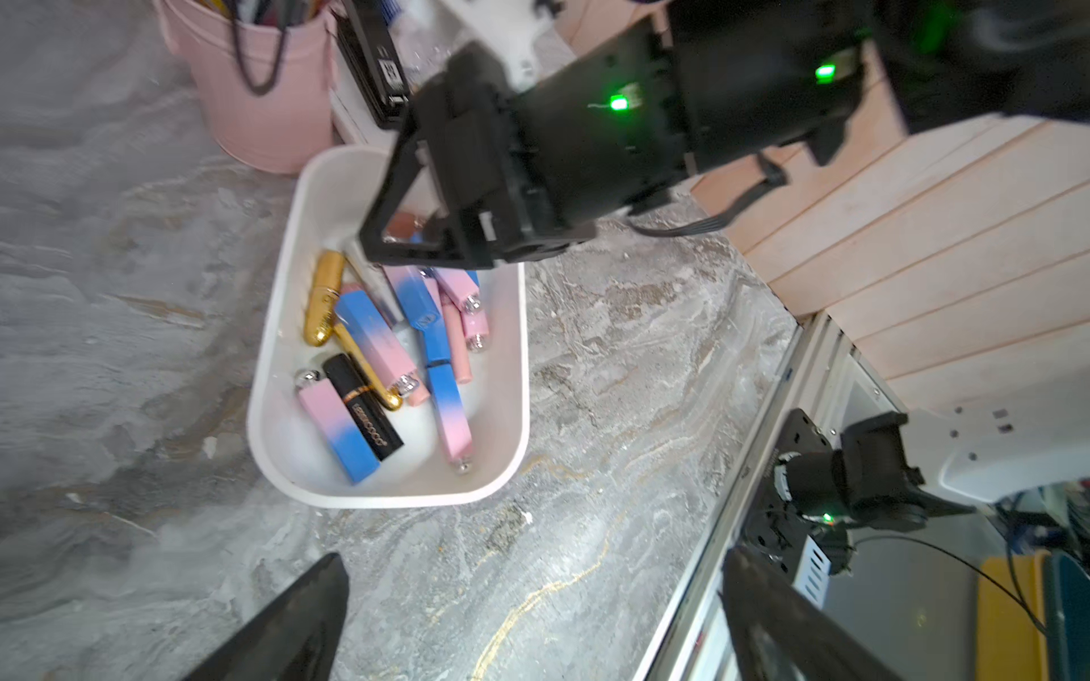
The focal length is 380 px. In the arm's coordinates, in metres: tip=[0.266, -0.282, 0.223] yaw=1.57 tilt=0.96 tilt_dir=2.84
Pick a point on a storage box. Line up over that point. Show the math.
Storage box: pixel (414, 478)
Where the gripper would land: (417, 546)
Offset right in the picture: about -0.009 m
Offset up in the picture: about 0.042 m
Picture right, in the arm's axes = (cos(yaw), sin(yaw)) = (cos(1.57), sin(1.57)) = (0.001, 1.000)
Picture up, in the arm's axes = (-sin(yaw), cos(yaw)) = (-1.000, 0.001)
Move = offset right * picture right + offset up * picture up = -0.009 * (0.001, 1.000) + 0.042 * (-1.000, 0.001) = (-0.042, -0.009) m
Target = tip + move = (0.266, -0.282) + (-0.042, -0.009) = (0.224, -0.291) m
Length of the move = sqrt((-0.042)^2 + (-0.009)^2) = 0.043 m
Lined up already (within 0.02 m)? 0.043 >= 0.02, so no
